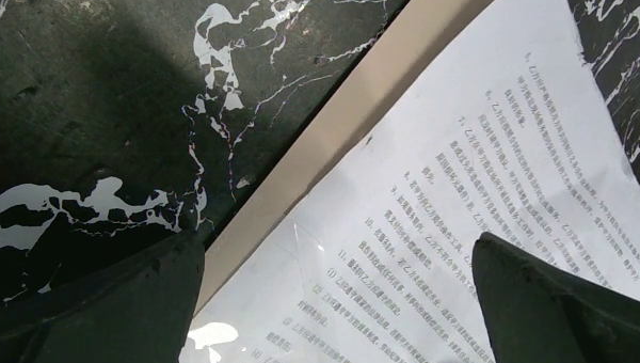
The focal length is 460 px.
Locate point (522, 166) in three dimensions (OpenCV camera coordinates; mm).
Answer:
(108, -8, 241)

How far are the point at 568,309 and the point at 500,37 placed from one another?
0.15 m

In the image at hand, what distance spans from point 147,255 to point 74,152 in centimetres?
3.3

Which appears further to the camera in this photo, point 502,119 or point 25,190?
point 502,119

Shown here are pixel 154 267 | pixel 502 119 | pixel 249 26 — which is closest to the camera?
pixel 154 267

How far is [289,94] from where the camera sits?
6.04 inches

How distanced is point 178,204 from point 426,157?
0.11 meters

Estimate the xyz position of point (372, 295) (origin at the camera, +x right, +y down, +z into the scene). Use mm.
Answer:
(25, 52, 211)

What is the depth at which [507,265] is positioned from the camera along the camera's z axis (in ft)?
0.38

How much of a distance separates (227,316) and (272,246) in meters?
0.03

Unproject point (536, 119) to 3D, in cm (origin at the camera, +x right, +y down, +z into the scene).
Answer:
(11.3, -3.2, 23.4)

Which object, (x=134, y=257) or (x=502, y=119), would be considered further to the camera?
(x=502, y=119)

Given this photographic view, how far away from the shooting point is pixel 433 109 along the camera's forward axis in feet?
0.64

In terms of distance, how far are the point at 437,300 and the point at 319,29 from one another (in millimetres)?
153

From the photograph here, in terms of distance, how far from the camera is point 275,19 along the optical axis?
0.465ft

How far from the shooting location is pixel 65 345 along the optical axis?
0.08 m

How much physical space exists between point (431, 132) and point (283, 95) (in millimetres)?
77

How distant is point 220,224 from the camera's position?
155mm

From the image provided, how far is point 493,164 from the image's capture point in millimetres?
230

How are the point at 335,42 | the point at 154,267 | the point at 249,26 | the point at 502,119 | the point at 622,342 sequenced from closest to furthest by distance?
the point at 622,342 < the point at 154,267 < the point at 249,26 < the point at 335,42 < the point at 502,119

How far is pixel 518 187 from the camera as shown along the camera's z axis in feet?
0.81

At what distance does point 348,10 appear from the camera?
156mm

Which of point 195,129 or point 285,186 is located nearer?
point 195,129
